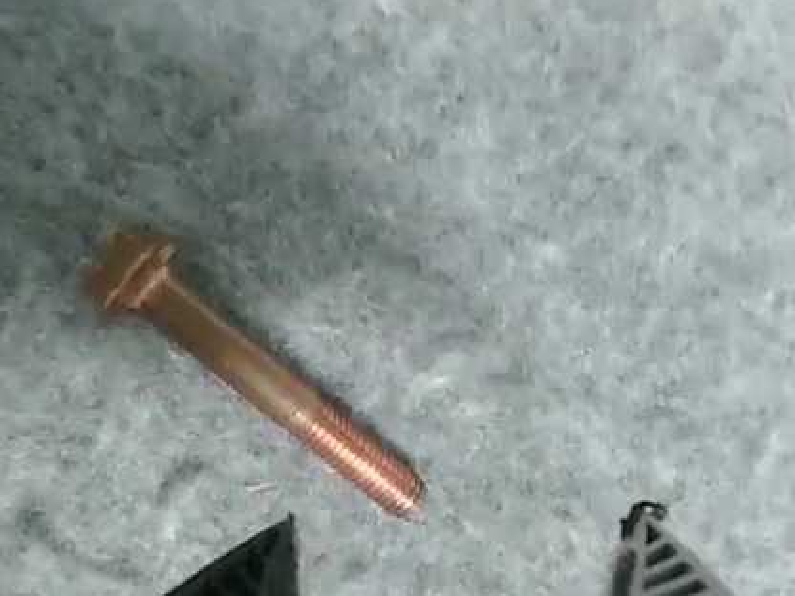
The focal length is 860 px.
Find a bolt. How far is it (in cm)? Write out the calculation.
Location: (253, 371)
Edges: (101, 246), (417, 471)
Size in pixels = √((417 − 101)² + (471 − 246)²) = 388 px
Real size ≈ 7.6 cm
Distance from the camera = focal length × real size / size in pixels = 860 × 7.6 / 388 = 16.8 cm
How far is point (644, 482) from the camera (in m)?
0.187
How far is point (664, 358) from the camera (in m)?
0.186
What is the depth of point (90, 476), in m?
0.167
